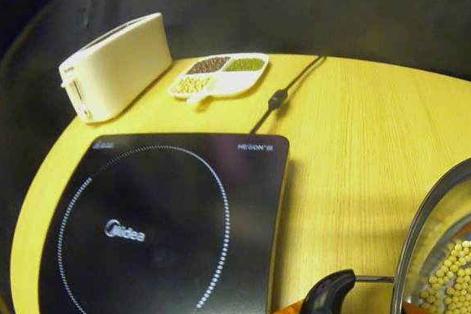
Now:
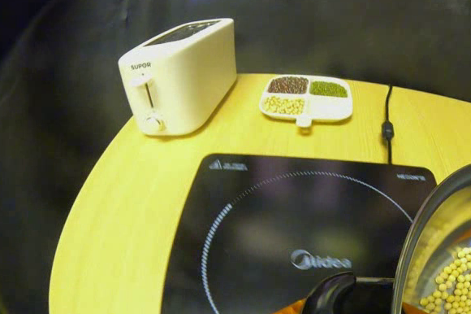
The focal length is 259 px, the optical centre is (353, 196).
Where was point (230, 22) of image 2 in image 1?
[156, 16]
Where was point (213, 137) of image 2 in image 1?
[128, 120]
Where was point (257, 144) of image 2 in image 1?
[156, 123]
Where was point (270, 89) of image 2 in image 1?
[190, 70]
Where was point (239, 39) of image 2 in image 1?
[173, 29]
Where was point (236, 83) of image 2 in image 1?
[170, 69]
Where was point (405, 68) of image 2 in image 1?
[339, 36]
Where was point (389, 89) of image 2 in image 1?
[316, 59]
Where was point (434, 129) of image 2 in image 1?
[355, 99]
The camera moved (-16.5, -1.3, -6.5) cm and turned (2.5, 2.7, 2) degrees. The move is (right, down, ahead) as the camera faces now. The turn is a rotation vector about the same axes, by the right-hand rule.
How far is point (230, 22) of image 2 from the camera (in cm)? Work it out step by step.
In image 1: (156, 16)
Lens distortion: too large to triangulate
Depth ≈ 29.5 cm
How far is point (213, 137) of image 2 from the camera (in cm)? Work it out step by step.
In image 1: (128, 120)
Lens distortion: too large to triangulate
Depth ≈ 32.3 cm
